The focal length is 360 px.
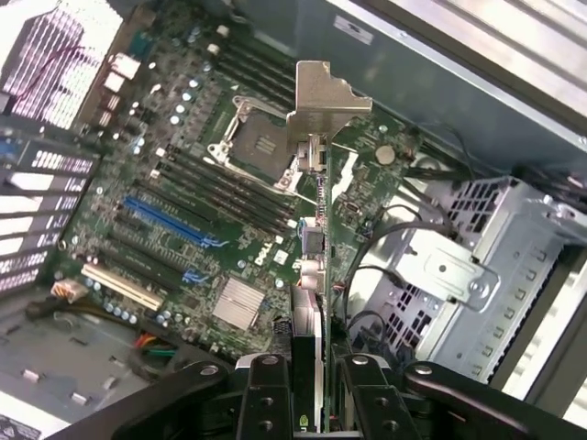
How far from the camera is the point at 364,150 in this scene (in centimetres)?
37.6

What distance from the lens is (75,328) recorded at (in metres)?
0.34

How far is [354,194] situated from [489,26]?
0.784 ft

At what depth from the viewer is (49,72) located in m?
0.27

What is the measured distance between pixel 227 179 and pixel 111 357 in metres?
0.20

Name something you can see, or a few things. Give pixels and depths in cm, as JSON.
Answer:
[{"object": "gpu", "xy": [317, 267], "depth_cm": 15.4}, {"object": "motherboard", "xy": [183, 183], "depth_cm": 37.2}, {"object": "drive cage", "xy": [459, 267], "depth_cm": 30.5}]

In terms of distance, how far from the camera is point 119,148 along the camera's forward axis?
37.0 cm

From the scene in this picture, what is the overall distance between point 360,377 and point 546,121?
0.23 metres

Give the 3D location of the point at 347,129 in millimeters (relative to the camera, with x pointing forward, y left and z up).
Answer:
(374, -56, 98)

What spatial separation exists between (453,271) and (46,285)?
401 millimetres

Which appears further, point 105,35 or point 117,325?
point 117,325

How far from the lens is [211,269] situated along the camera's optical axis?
1.246ft

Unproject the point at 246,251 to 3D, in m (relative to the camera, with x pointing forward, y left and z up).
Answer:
(0.380, 0.049, -0.029)

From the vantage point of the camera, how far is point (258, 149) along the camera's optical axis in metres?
0.37

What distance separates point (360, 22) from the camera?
0.23 metres

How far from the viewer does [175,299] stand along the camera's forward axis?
1.250ft

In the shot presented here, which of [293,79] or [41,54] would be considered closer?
[41,54]
